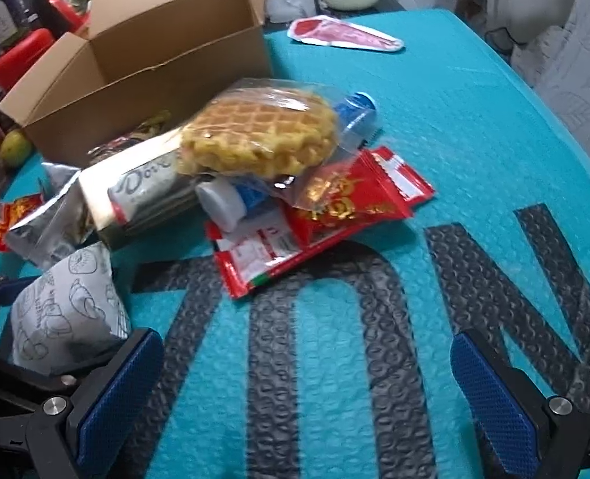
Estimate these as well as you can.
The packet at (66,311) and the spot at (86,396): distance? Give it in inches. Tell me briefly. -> My estimate is 4.4 inches.
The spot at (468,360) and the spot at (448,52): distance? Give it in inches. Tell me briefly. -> My estimate is 13.1 inches.
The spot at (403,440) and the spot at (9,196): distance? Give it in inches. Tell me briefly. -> My estimate is 19.3 inches.
